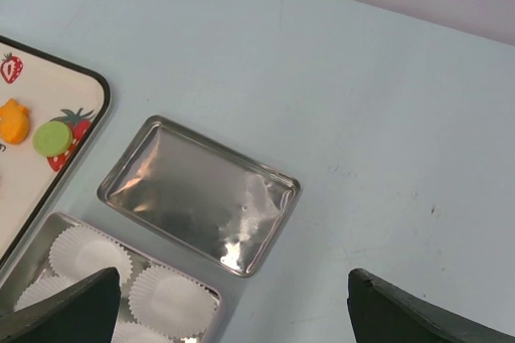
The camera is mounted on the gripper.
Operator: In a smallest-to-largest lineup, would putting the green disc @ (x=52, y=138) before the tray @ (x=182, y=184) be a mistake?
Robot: No
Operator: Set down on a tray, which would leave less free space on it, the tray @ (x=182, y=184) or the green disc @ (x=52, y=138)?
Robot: The tray
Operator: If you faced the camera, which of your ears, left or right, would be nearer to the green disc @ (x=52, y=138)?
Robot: Right
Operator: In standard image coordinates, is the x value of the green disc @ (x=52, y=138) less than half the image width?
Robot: Yes
